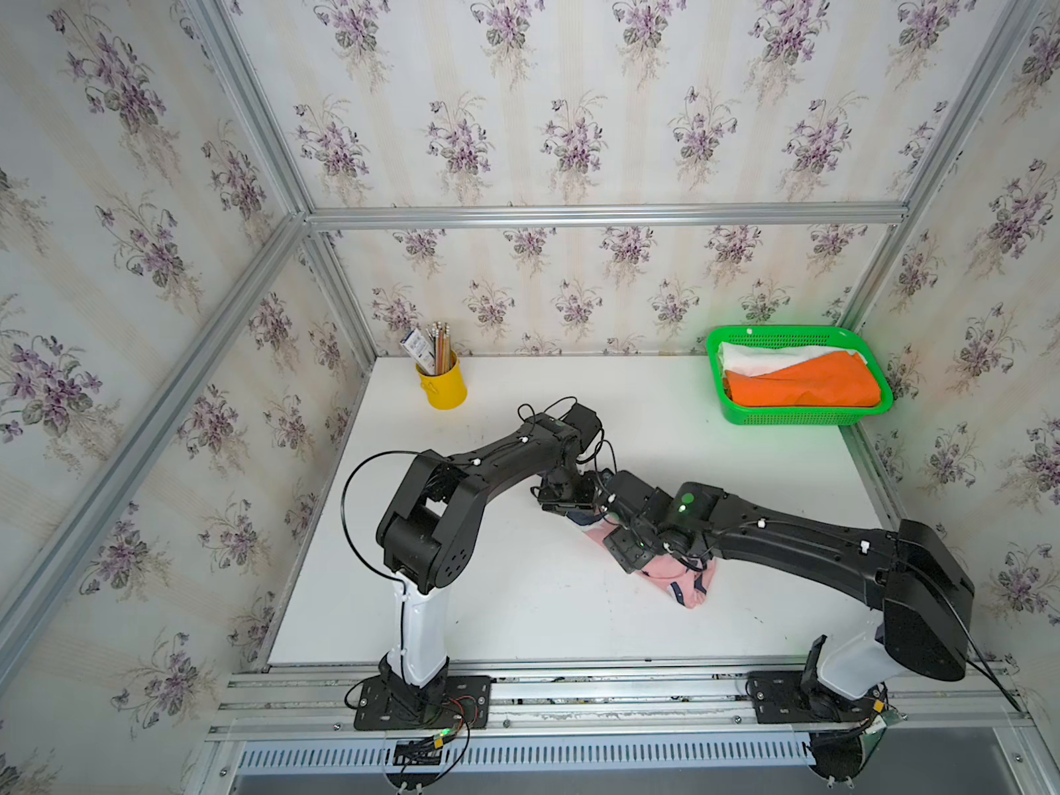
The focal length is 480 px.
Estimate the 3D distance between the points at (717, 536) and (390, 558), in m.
0.364
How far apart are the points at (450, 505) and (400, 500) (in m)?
0.056
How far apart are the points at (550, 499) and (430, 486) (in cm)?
33.2
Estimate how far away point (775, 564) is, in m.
0.668
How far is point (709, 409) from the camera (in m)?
1.132
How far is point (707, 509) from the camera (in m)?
0.566
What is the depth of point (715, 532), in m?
0.540
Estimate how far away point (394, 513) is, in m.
0.532
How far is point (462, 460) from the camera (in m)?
0.557
